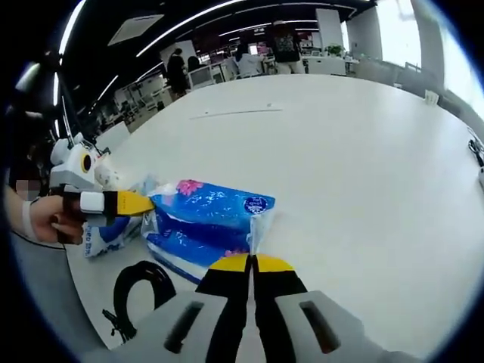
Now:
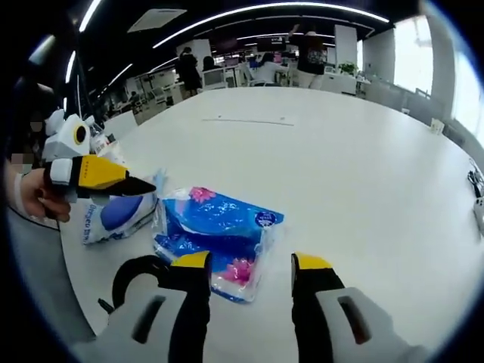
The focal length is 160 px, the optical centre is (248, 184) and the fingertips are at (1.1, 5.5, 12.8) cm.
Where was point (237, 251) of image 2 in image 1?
[229, 242]
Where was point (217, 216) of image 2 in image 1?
[205, 207]
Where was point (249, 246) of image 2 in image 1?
[241, 236]
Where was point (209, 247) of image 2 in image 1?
[199, 241]
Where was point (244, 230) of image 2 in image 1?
[233, 218]
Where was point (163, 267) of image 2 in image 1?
[156, 271]
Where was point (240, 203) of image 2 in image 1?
[228, 190]
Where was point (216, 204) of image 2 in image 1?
[204, 194]
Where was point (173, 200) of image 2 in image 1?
[160, 195]
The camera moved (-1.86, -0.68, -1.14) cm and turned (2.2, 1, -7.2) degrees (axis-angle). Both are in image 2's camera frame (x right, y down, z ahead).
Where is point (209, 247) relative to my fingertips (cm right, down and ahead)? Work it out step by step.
Match in image 1: (199, 241)
Lens distortion: too large to triangulate
Depth: about 15.4 cm
Right of the camera: about -4.1 cm
Down from the camera: about 6.6 cm
Offset = (right, down, depth) - fingertips = (-4.1, 6.6, 15.4) - (1.1, 5.5, 12.8) = (-5.2, 1.1, 2.6) cm
Is that point where the fingertips would close? no
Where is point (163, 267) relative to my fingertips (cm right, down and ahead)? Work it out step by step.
Match in image 1: (156, 271)
Lens distortion: too large to triangulate
Depth: about 14.1 cm
Right of the camera: about -9.4 cm
Down from the camera: about 9.1 cm
Offset = (right, down, depth) - fingertips = (-9.4, 9.1, 14.1) - (1.1, 5.5, 12.8) = (-10.5, 3.6, 1.3) cm
Is that point where the fingertips would close? no
